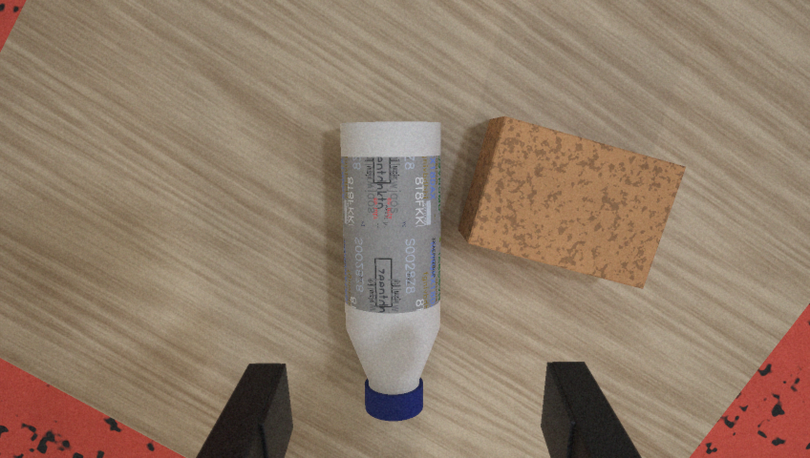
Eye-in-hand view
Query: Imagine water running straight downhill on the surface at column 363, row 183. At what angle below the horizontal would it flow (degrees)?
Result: 32
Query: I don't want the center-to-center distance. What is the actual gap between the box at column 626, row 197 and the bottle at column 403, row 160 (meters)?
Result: 0.011
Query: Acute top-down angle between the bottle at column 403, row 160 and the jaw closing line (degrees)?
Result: 90
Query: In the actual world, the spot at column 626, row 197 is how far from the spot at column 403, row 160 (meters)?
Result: 0.104
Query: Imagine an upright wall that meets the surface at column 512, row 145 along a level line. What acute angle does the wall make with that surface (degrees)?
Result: 90
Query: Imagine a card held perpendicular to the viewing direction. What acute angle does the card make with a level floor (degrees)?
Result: 10
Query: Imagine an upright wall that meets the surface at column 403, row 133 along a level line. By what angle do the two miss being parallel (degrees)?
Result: 76
